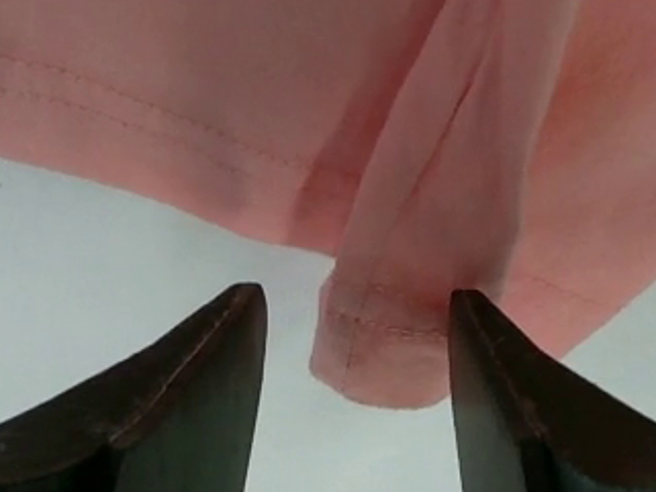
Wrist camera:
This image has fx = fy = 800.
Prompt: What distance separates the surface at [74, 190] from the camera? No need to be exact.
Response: I'd estimate 7 inches.

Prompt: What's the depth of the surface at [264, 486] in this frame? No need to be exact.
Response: It's 11 inches away.

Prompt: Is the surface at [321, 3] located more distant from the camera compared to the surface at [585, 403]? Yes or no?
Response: yes

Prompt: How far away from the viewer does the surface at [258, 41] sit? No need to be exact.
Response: Close to 5 inches.

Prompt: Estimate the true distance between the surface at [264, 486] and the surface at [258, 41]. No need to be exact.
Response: ~7 inches

